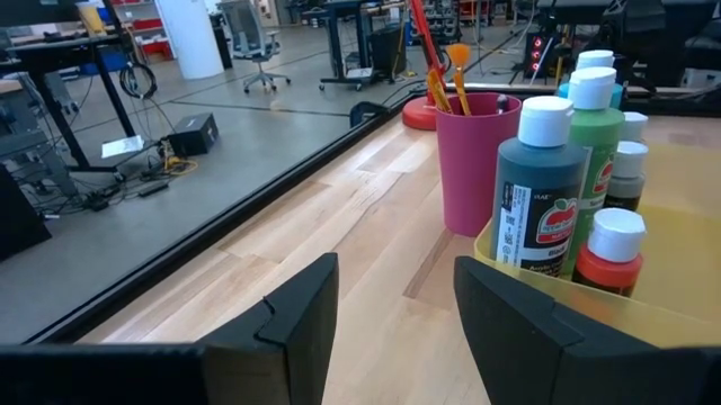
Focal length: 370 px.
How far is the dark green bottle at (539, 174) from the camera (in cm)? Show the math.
True span ~ 10.6 cm
Edges: (519, 266), (556, 97)
Span in the image = sqrt((556 - 519)**2 + (266 - 97)**2) = 173 px
Distance = focal length * true span / span in the image = 370 * 10.6 / 173 = 22.7 cm
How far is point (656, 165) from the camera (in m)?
0.376
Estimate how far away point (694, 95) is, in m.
0.615
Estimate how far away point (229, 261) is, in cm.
37.1
